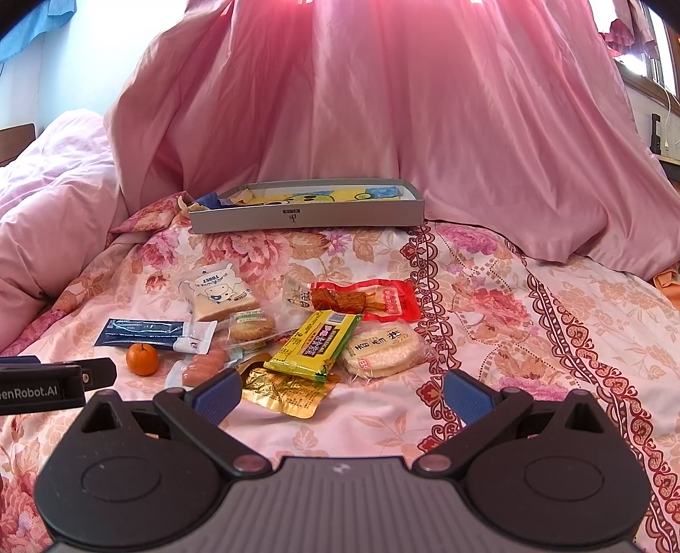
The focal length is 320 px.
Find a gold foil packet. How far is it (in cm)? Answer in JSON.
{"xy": [285, 389], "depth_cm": 24.0}
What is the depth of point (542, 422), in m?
0.073
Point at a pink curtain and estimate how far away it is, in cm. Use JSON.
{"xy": [383, 106], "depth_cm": 52.8}
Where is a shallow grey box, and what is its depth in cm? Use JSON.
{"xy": [306, 217], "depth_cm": 41.0}
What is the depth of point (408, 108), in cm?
56.5
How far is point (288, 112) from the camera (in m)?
0.605
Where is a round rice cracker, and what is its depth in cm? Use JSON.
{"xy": [382, 354], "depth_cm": 26.2}
